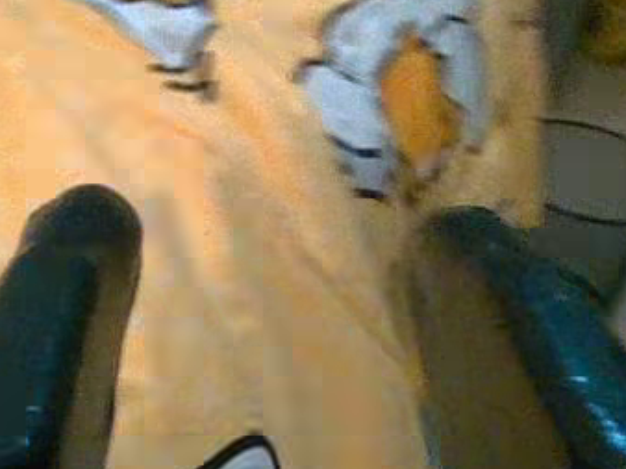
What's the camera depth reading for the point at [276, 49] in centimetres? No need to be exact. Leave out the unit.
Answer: 47
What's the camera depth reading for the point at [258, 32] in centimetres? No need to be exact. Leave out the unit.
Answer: 47
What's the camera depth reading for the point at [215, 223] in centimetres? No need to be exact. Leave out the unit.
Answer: 36
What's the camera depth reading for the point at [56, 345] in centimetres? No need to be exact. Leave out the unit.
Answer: 6
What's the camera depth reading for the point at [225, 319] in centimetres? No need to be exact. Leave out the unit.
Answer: 35
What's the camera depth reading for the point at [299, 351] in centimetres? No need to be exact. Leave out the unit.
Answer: 40
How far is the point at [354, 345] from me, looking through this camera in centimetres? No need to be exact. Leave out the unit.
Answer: 43
